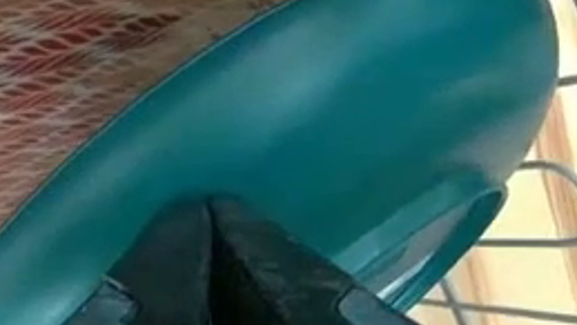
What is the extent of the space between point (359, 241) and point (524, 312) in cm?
27.4

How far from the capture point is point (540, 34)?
13.1 centimetres

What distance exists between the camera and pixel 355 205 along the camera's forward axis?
116 mm

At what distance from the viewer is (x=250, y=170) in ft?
0.34

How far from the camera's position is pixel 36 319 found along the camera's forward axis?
0.10 meters

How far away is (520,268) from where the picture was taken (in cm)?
37.1

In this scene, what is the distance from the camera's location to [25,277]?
96mm

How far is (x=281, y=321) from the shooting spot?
72 millimetres

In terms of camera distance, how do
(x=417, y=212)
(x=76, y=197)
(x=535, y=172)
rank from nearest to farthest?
(x=76, y=197)
(x=417, y=212)
(x=535, y=172)

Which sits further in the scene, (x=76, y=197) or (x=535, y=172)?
(x=535, y=172)

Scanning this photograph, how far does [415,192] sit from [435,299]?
0.768 ft

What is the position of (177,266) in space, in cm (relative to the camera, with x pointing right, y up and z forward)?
(-1.2, -1.1, 7.9)

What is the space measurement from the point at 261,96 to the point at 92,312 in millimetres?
45

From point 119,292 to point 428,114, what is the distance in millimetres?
63

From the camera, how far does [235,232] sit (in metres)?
0.09

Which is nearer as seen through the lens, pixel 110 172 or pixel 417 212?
pixel 110 172

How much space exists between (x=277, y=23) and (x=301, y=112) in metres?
0.01

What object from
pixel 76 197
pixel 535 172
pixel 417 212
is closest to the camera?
pixel 76 197

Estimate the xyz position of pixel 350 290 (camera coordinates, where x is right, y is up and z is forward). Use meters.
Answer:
(0.006, -0.013, 0.077)

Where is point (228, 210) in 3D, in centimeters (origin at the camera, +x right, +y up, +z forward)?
(-0.8, -0.6, 9.8)

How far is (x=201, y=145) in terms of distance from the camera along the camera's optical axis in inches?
3.91

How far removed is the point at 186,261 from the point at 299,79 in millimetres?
35
